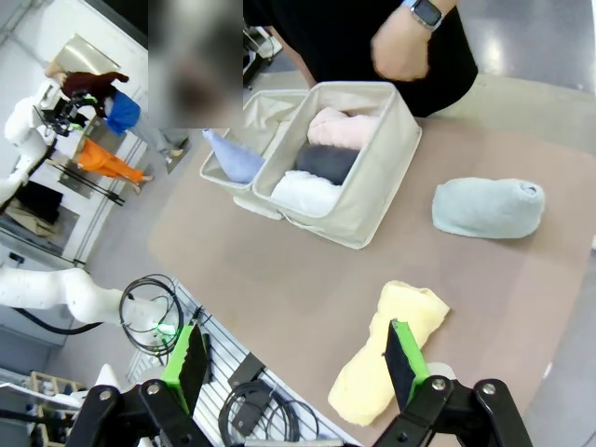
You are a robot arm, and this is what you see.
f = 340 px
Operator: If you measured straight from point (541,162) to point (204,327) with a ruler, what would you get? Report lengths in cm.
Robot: Roughly 98.2 cm
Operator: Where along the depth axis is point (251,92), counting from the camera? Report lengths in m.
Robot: Roughly 3.020 m
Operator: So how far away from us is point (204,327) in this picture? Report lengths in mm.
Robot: Roughly 1001 mm
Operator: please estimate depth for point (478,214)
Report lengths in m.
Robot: Roughly 0.418 m
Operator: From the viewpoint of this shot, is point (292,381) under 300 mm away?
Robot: No
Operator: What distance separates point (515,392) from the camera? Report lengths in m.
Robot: Roughly 0.367 m
